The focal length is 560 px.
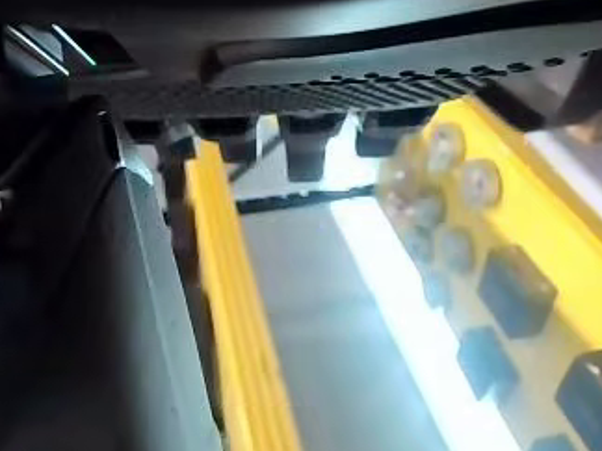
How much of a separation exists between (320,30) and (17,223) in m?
0.037

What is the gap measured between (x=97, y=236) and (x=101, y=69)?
0.069 ft

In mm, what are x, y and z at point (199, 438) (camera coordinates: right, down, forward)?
(-16, 35, 91)

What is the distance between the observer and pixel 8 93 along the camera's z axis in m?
0.056

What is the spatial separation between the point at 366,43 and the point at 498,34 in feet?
0.049

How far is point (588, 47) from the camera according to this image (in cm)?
7.7

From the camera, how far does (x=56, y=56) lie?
2.49 inches

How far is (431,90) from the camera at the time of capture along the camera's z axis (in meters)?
0.086

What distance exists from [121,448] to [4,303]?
0.075 ft

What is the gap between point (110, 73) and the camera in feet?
0.216

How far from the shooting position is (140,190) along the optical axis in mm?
76

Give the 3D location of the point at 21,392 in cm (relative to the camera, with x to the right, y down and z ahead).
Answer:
(-2.7, 1.6, 5.2)

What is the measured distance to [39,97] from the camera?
0.188 feet

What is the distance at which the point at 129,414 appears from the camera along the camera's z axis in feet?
0.203

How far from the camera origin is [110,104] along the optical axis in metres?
0.072

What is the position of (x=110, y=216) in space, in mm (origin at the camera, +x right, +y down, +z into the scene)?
(-22, -1, 63)

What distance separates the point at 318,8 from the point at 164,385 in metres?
0.049
